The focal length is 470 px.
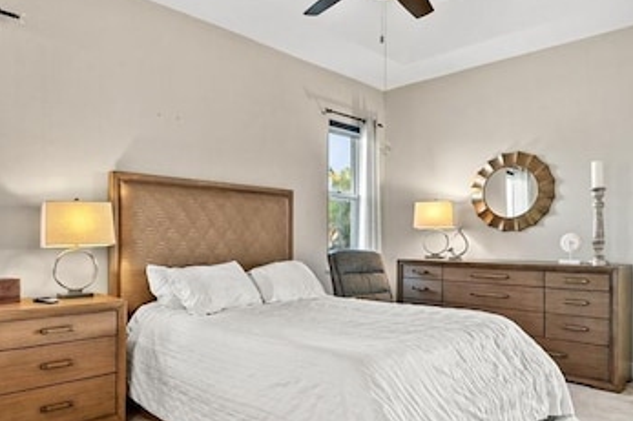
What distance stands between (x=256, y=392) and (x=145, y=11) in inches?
118

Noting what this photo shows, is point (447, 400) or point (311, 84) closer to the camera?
point (447, 400)

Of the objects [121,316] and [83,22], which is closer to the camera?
[121,316]

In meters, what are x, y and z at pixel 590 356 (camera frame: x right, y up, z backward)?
(2.08, -1.13, -3.69)

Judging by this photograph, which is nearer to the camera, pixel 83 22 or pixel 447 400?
pixel 447 400

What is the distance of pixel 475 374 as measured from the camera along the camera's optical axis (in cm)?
226

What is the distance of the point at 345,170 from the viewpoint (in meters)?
5.46

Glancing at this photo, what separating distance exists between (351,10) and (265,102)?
3.58 feet

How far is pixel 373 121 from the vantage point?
567 cm

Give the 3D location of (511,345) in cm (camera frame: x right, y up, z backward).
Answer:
(106, -75, -262)

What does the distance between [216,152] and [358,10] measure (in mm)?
1687

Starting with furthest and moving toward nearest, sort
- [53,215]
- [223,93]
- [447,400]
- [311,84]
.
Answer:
1. [311,84]
2. [223,93]
3. [53,215]
4. [447,400]

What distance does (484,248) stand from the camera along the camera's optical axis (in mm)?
4898

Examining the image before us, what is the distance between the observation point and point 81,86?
10.6ft

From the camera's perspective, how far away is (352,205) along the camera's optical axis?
550 cm

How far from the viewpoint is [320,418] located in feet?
6.01

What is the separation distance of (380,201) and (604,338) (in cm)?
274

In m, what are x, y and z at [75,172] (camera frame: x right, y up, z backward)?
(-1.64, 0.25, -3.16)

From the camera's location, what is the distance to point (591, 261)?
4.15 meters

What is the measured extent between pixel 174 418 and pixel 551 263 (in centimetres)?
320

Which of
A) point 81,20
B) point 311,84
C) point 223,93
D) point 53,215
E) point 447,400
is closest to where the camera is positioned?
point 447,400

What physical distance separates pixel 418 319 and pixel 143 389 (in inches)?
67.4

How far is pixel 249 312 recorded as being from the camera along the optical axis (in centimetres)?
299
